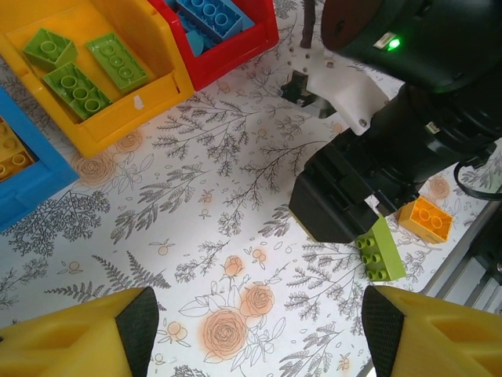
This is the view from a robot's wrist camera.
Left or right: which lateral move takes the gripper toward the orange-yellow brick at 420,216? Right.
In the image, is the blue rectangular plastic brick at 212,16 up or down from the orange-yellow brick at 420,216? Up.
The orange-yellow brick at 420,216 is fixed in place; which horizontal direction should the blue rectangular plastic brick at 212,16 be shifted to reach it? Right.
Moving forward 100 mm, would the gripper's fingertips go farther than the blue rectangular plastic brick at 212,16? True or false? False.
